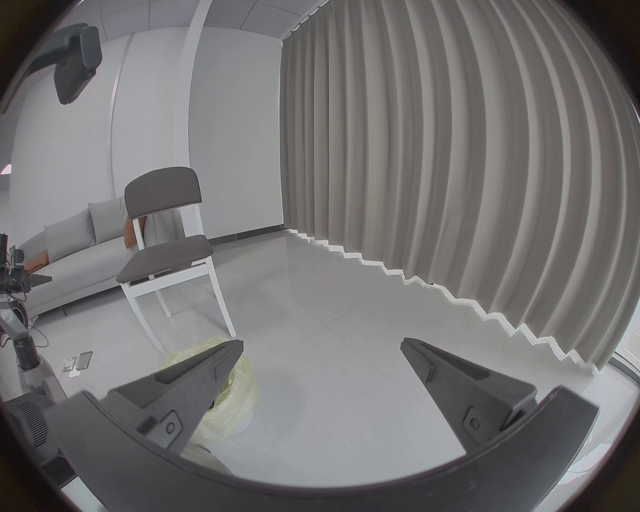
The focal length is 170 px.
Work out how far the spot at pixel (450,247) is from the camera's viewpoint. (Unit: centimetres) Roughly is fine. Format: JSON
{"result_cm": 92}
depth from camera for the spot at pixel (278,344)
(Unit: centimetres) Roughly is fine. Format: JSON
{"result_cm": 71}
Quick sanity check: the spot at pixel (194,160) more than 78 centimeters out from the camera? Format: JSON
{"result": true}
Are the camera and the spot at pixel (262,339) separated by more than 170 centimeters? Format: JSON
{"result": false}
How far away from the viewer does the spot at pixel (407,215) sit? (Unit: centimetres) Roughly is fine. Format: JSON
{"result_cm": 108}
